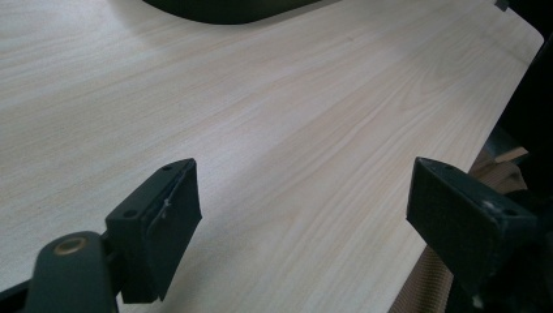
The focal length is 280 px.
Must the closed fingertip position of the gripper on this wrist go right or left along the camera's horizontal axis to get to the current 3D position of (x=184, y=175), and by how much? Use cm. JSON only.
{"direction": "left", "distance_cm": 3.8}

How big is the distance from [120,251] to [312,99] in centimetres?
16.6

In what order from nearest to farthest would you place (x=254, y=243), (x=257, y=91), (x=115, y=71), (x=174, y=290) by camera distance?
(x=174, y=290)
(x=254, y=243)
(x=115, y=71)
(x=257, y=91)

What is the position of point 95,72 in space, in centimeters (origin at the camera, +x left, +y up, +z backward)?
(10.2, 4.8, -15.9)

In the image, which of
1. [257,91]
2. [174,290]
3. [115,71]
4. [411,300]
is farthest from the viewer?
[411,300]

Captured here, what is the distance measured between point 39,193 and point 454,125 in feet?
0.963

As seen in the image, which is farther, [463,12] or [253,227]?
[463,12]

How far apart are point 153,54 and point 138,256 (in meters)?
0.150

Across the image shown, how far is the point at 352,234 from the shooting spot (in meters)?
0.164

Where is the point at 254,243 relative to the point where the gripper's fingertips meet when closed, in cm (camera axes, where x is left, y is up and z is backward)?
(2.1, -3.6, -3.0)

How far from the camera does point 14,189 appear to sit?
120 mm

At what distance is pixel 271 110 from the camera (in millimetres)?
188

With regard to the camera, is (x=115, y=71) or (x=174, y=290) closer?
(x=174, y=290)

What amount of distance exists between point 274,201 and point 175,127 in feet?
0.228

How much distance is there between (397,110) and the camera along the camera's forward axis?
0.233m

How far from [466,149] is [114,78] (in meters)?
0.268

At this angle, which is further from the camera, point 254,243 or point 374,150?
point 374,150

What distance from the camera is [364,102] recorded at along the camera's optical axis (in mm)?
223

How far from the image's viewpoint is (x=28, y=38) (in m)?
0.155

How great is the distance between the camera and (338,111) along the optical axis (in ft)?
0.685

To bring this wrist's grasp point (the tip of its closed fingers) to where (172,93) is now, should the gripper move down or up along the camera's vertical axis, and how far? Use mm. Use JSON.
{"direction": "up", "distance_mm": 46}

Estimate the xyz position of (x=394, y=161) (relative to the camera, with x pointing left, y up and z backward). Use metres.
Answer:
(-0.085, -0.003, -0.203)

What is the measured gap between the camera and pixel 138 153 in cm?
14.5

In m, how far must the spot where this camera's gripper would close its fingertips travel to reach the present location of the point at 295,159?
0.063

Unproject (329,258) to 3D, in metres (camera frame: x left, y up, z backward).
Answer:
(-0.028, -0.055, -0.152)

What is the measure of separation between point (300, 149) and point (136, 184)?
9.6 cm

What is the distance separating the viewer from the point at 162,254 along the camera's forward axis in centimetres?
7.3
